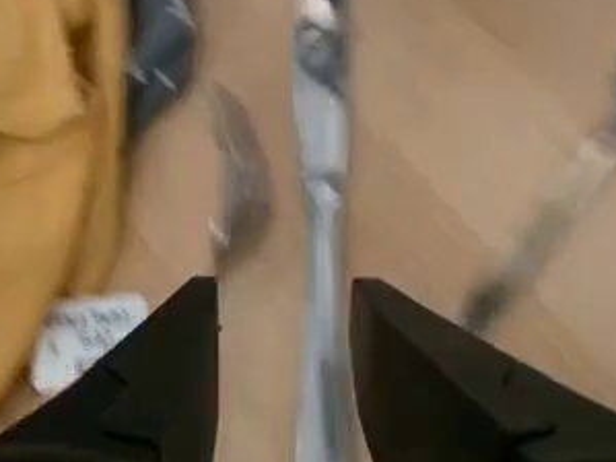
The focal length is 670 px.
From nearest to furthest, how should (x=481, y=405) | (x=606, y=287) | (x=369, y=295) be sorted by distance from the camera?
(x=481, y=405), (x=369, y=295), (x=606, y=287)

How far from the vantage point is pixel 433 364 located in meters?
0.08

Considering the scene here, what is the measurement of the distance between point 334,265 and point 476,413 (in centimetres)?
16.1

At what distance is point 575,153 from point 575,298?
0.04 meters

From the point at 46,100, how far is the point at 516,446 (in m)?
0.23

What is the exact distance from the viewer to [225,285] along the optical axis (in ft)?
0.80

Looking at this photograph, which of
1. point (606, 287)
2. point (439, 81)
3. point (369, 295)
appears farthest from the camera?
point (439, 81)

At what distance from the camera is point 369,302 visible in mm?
96

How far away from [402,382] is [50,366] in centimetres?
20.6

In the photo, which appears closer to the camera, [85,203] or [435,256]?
[435,256]

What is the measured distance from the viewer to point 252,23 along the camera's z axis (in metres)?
0.25

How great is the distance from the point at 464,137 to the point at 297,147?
57 millimetres

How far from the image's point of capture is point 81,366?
25.2 centimetres

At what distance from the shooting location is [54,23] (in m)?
0.25

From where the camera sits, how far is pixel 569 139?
0.21 meters

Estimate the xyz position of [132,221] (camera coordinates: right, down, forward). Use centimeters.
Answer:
(-7.0, -0.4, 26.1)

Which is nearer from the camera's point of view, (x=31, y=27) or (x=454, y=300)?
(x=454, y=300)

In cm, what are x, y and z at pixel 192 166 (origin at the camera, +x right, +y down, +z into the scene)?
(-4.5, -2.5, 25.5)

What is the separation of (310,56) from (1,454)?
22.1 cm

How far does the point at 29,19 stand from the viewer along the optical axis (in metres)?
0.25

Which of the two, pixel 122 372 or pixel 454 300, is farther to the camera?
pixel 454 300

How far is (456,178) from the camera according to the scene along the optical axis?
219mm

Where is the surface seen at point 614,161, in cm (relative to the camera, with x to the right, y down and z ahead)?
(8.8, -2.0, 20.3)
